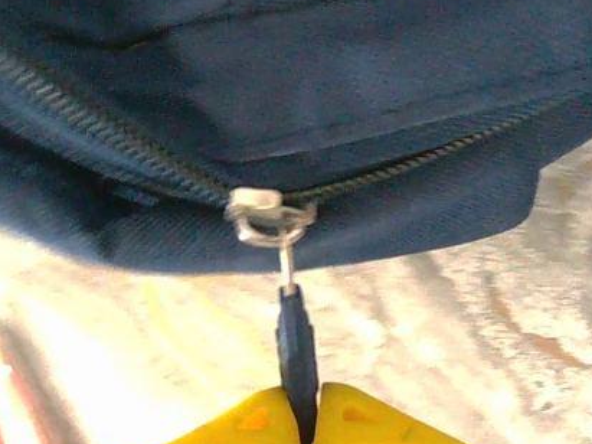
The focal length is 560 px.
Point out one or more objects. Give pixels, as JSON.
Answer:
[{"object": "silver slider", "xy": [267, 215]}]

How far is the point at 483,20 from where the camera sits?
14.0 centimetres

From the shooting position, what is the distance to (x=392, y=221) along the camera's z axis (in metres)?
0.135

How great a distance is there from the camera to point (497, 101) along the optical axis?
5.39 inches

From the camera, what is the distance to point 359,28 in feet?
0.473

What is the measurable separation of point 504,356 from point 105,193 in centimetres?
12.2

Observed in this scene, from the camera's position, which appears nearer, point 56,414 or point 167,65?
point 167,65

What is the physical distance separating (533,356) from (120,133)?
0.132m

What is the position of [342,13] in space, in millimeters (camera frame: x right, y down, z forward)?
(12, -54, 145)

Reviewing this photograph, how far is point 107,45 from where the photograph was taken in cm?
15.2

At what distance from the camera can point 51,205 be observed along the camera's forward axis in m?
0.129

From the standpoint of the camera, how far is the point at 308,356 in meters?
0.092

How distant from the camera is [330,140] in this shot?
14.1cm

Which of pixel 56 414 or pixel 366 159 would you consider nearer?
pixel 366 159

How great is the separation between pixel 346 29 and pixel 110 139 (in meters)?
0.068

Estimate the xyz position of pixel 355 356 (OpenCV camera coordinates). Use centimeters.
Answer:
(1.8, 4.1, 17.1)

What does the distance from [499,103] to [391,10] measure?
37mm
